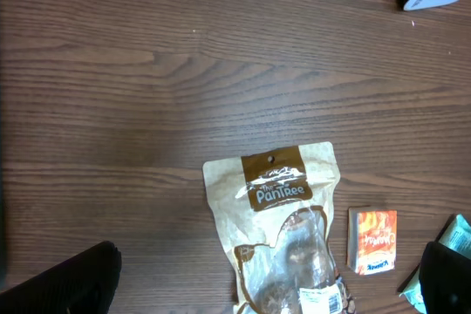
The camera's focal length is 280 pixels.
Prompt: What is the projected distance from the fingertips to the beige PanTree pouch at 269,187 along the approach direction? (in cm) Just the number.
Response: 19.1

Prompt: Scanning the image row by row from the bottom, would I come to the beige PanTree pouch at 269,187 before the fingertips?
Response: no

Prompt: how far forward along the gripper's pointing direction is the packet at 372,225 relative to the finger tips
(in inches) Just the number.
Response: 7.6

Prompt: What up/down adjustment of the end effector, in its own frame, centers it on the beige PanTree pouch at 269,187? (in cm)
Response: 9.2 down

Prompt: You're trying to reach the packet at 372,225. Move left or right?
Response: right

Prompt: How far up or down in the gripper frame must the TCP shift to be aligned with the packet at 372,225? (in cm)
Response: 14.5 down

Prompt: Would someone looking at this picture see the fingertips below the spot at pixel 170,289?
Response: no

